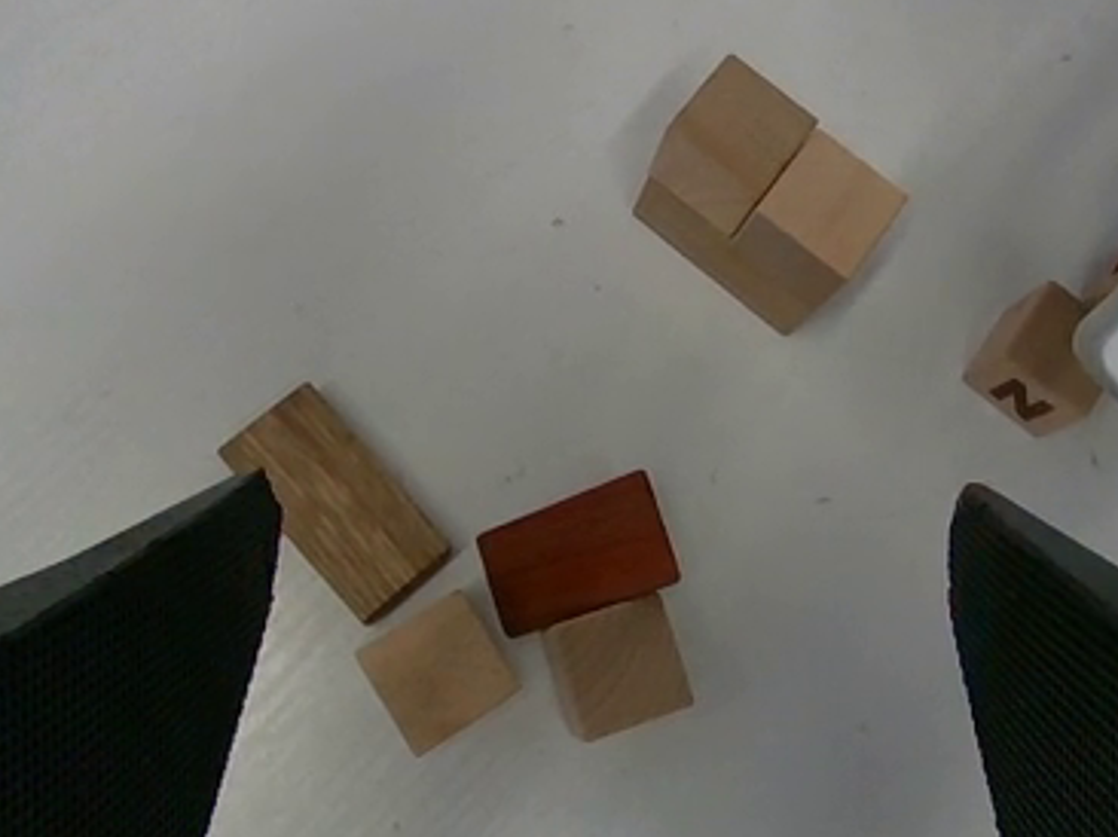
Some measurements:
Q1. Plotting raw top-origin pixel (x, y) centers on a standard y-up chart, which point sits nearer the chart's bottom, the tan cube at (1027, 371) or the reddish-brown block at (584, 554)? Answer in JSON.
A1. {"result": "the tan cube"}

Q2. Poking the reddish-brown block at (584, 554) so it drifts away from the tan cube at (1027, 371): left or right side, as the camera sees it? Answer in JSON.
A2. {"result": "right"}

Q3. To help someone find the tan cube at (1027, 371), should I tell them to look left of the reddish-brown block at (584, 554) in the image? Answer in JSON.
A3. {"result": "no"}

